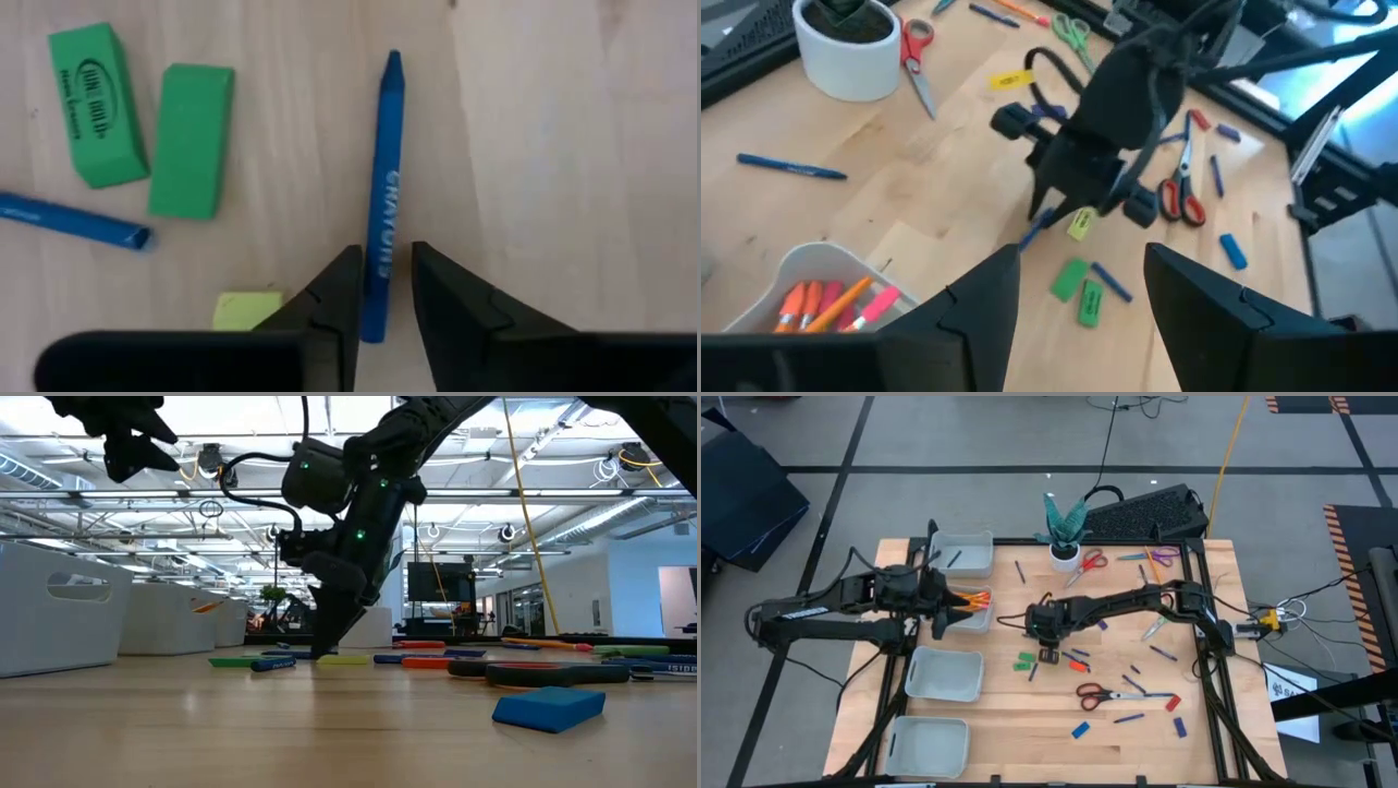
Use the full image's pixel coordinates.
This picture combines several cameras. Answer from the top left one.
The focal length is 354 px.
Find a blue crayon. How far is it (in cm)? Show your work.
Pixel: (380, 196)
Endpoints: (371, 343), (396, 51)
Size in the image = √((396 - 371)² + (343 - 51)²) = 293 px
Physical size ≈ 8.8 cm
Depth = focal length · physical size / size in the image = 354 · 8.8 / 293 = 10.6 cm
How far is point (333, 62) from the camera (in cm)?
10.9
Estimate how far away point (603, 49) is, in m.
0.106
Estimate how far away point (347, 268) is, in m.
0.086
